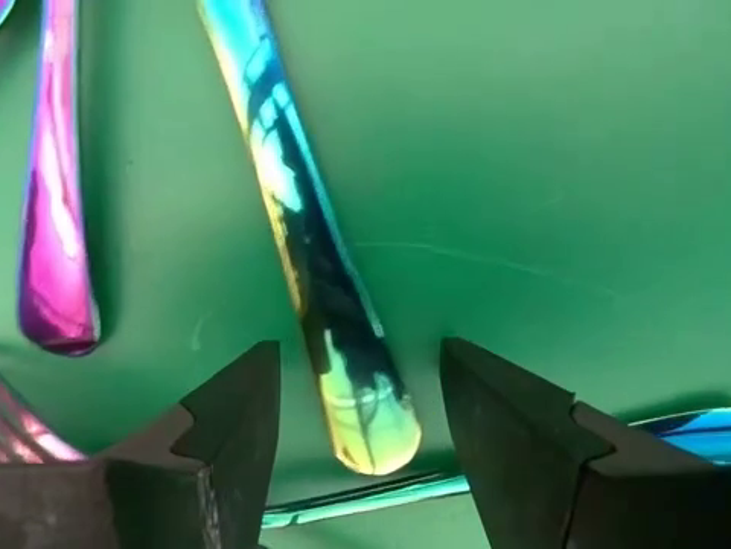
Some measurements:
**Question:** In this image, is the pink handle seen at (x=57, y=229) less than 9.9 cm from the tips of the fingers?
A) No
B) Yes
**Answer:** B

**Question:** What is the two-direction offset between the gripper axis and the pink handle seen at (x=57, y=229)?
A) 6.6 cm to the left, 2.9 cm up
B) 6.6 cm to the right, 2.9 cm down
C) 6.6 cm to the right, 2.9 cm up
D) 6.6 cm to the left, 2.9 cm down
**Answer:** A

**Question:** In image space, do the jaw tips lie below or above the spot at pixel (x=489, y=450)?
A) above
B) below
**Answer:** A

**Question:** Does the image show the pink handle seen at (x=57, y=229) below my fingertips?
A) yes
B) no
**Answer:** B

